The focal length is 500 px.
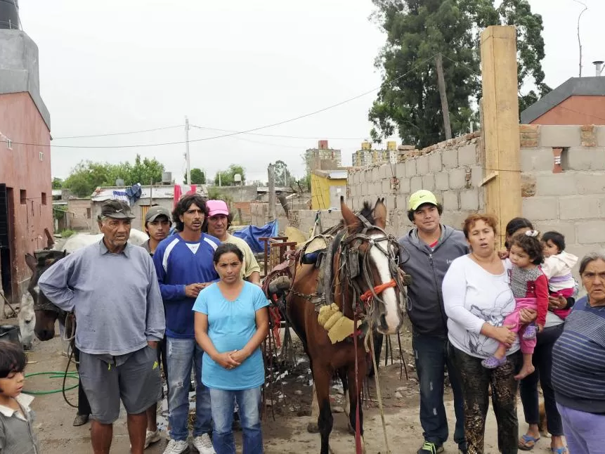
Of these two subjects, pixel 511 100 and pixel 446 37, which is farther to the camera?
pixel 446 37

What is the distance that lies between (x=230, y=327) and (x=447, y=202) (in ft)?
14.0

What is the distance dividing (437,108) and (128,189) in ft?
62.1

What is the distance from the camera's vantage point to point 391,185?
27.9 feet

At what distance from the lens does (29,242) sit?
15.7 meters

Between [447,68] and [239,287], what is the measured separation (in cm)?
2696

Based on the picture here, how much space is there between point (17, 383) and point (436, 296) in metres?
2.78

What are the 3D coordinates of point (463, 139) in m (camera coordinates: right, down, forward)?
(2.07, -1.12, 6.42)

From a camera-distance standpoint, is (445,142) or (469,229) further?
(445,142)

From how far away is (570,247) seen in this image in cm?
575

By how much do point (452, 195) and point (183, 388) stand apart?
167 inches

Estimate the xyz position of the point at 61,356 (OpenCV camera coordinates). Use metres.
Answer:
(-3.67, 1.97, 7.72)

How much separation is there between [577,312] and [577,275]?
3.53 metres

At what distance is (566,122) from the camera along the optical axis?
47.0ft

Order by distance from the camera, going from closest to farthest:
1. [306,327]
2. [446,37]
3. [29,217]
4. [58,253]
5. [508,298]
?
[508,298]
[306,327]
[58,253]
[29,217]
[446,37]

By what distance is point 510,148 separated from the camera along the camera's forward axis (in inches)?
221

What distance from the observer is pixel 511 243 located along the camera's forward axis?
3.50m

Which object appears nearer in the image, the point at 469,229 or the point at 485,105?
the point at 469,229

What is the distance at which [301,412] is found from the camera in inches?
204

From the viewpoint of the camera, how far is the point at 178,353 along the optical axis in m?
4.06

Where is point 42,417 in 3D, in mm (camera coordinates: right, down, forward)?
(-2728, 2003, 5330)

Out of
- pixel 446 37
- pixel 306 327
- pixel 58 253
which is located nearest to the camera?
pixel 306 327

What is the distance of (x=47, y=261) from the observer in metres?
5.21
